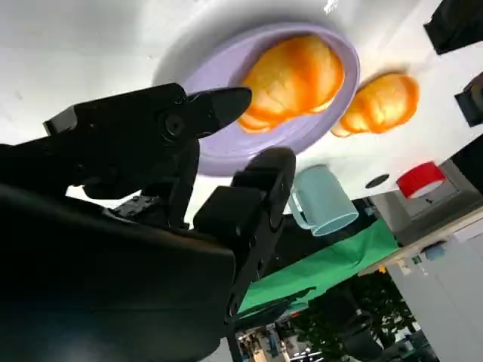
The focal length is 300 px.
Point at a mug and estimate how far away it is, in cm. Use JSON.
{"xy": [327, 209], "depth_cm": 43.6}
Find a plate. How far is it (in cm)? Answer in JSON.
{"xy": [227, 151], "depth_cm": 34.3}
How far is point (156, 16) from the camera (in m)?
0.193
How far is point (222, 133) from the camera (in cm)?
31.6
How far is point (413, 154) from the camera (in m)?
0.593
